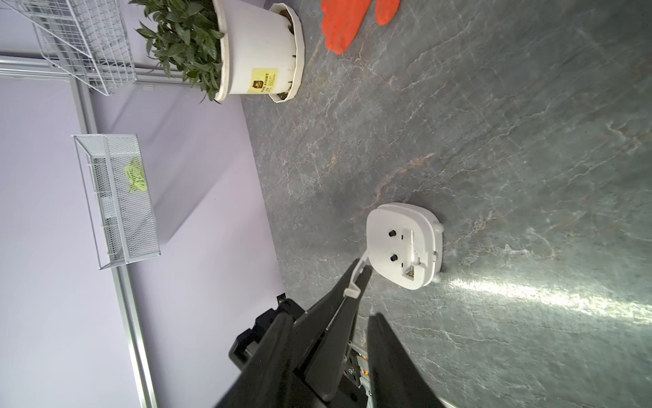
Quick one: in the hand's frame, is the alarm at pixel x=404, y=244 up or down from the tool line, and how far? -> 7.7 centimeters down.
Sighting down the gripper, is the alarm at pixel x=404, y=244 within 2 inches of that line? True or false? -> False.
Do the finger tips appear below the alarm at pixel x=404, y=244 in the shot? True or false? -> True.
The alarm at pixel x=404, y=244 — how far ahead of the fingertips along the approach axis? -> ~15.7 centimeters.
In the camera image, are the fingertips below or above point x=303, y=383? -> Above.
